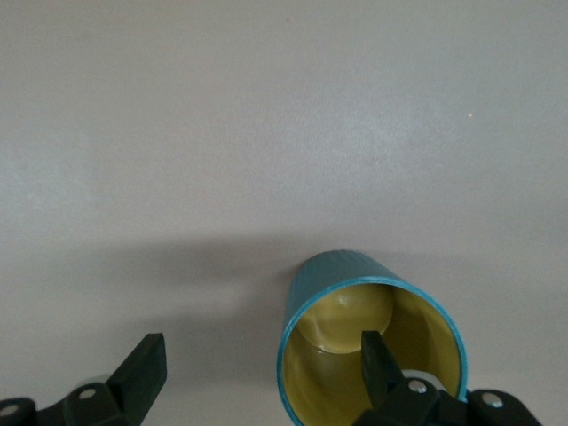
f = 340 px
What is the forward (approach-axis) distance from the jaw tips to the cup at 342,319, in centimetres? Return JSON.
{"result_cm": 6.5}

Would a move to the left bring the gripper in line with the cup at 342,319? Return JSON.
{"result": false}

